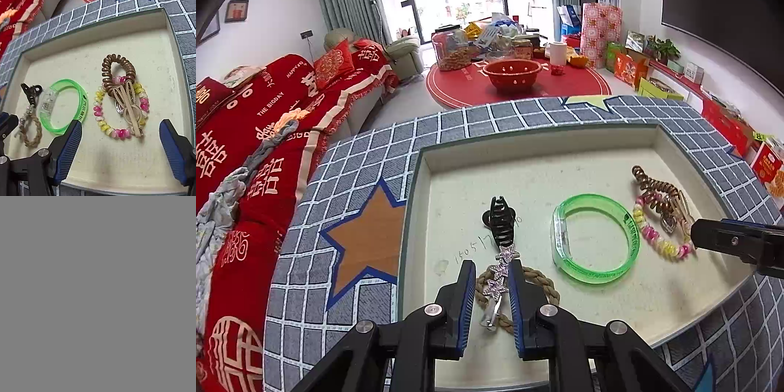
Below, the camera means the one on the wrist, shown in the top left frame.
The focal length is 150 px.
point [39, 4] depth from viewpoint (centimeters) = 114.5
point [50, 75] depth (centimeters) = 25.1
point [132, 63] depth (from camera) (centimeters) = 18.7
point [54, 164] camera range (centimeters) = 7.5
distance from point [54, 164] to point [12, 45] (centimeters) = 49.5
